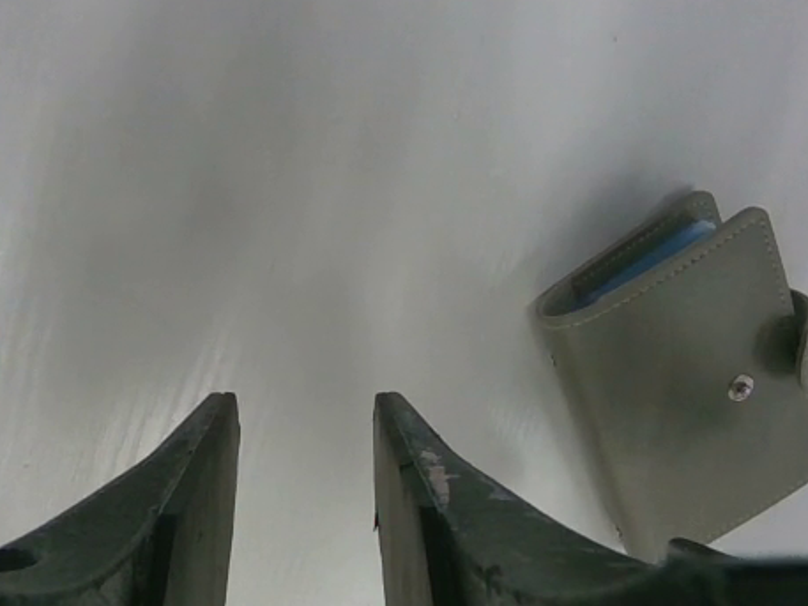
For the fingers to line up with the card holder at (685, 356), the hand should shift 0.11 m right.
